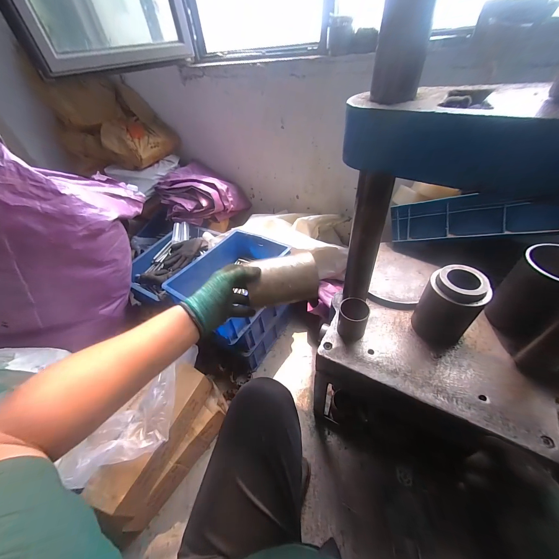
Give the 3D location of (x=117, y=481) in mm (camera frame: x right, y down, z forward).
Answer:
(-403, 502, 620)

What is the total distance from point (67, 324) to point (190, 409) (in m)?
0.48

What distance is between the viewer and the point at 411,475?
0.75 m

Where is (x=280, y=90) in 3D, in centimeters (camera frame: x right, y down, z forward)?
(0.4, -74.9, 98.5)

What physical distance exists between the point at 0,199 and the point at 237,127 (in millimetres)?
936

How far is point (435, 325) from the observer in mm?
587

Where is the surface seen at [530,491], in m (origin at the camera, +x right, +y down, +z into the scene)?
(0.274, 0.231, 0.271)

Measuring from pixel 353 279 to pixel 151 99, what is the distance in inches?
53.48

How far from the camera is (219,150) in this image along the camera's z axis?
4.270 feet

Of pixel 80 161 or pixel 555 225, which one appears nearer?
pixel 555 225

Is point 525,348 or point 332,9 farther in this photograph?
point 332,9

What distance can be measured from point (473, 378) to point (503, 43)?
0.82 meters

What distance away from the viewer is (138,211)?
86.3 cm

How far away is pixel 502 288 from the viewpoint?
23.88 inches

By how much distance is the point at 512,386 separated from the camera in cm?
50.5

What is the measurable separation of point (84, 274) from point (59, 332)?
0.26 m

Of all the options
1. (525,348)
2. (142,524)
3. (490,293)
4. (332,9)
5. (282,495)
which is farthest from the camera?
(332,9)

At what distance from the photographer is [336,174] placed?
1.06 meters

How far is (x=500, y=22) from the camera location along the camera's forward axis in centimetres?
62.2

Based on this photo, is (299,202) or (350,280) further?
(299,202)

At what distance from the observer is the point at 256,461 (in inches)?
17.73

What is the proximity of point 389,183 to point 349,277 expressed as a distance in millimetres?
246

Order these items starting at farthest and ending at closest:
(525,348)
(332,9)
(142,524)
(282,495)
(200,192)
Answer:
(200,192), (332,9), (142,524), (525,348), (282,495)
